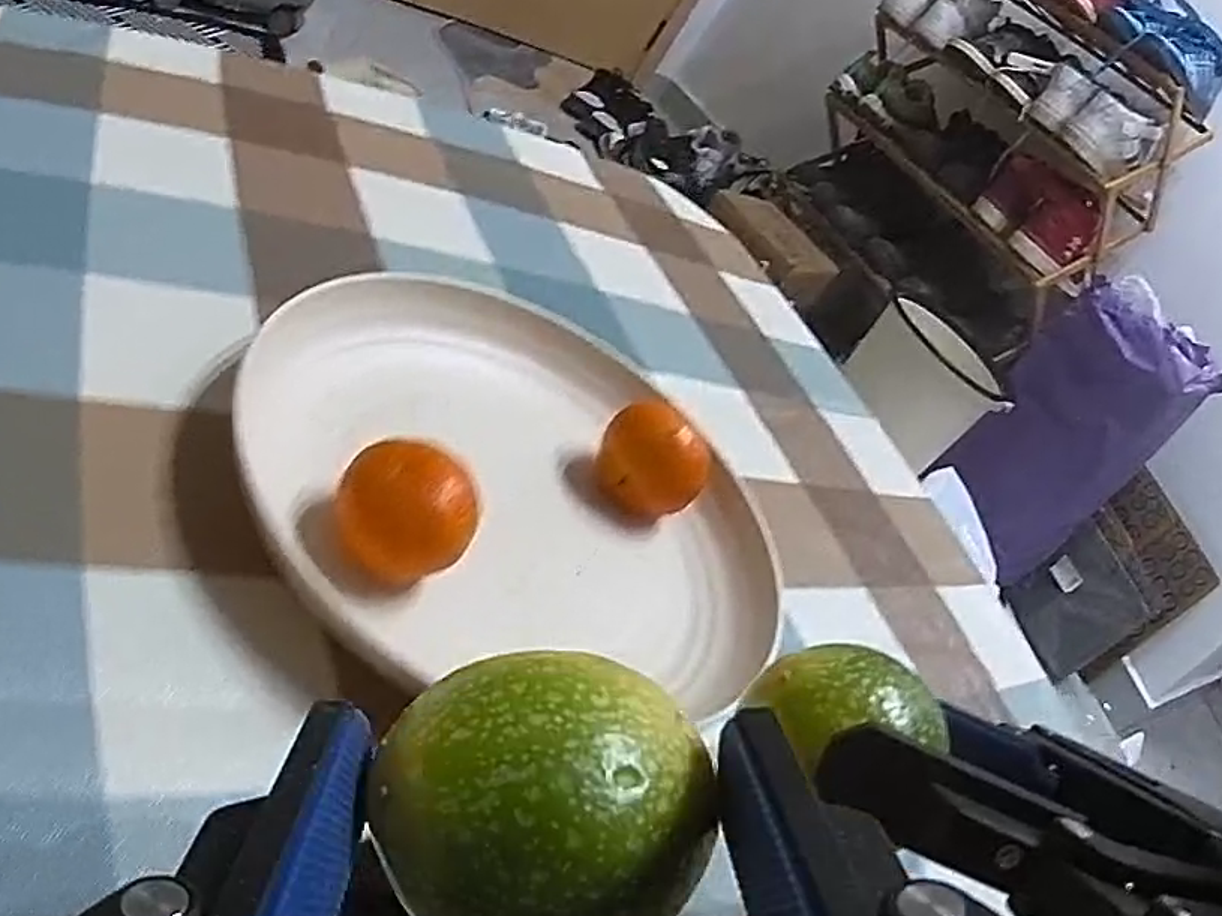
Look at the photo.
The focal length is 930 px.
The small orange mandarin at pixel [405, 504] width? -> About 1.6 inches.
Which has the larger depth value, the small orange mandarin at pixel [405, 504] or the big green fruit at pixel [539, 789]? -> The small orange mandarin.
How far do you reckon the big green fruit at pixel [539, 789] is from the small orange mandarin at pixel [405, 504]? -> About 5.8 inches.
